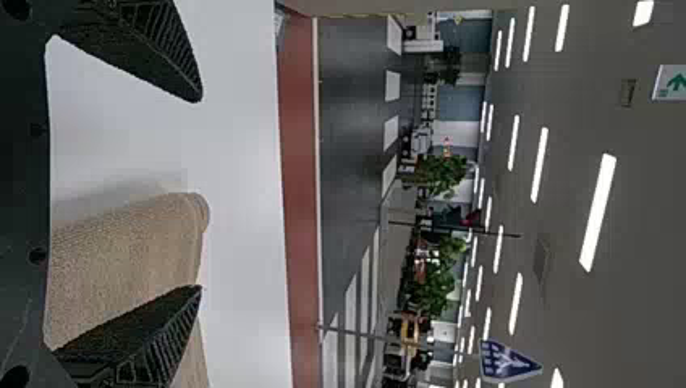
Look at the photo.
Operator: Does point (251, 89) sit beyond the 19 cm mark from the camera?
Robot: yes
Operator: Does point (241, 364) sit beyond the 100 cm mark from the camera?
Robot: no
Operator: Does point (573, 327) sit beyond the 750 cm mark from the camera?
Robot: no
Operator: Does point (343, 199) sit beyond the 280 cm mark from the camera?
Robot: yes
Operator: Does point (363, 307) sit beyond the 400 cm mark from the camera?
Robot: yes
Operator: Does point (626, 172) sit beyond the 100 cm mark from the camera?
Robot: yes
